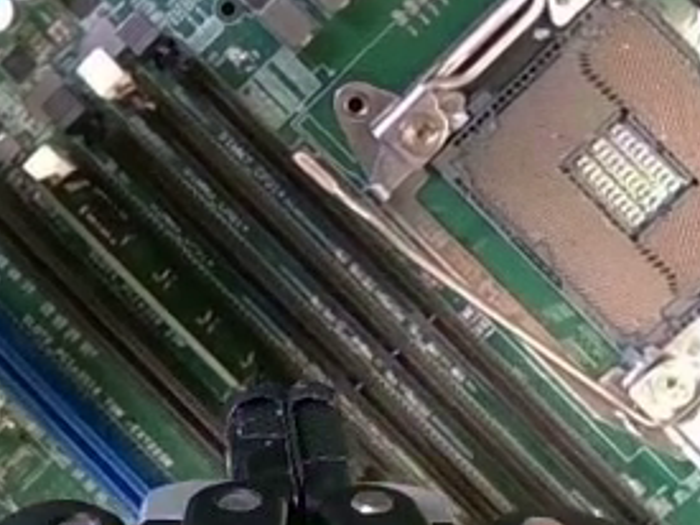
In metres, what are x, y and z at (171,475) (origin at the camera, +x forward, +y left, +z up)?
(0.218, 0.038, -0.045)

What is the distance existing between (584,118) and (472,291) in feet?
0.135

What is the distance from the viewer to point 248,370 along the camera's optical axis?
0.689 ft

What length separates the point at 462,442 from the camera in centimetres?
21.4

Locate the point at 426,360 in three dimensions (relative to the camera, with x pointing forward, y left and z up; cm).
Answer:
(21.0, -1.5, -1.9)

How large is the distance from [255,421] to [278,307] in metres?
0.062

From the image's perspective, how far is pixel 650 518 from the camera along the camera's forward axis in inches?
8.42

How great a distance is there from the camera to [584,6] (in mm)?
198

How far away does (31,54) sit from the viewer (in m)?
0.199

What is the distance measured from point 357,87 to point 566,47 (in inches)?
1.62

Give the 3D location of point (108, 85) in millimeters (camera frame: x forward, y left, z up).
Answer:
(181, 45, 33)

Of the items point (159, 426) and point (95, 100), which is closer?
point (95, 100)

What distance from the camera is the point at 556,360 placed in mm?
202

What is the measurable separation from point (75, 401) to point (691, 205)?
0.129 m

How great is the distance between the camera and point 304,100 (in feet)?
0.664

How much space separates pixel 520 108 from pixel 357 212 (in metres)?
0.038

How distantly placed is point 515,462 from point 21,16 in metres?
0.134

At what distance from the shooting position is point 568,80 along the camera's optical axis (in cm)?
20.1

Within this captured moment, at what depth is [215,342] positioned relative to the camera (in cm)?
20.9
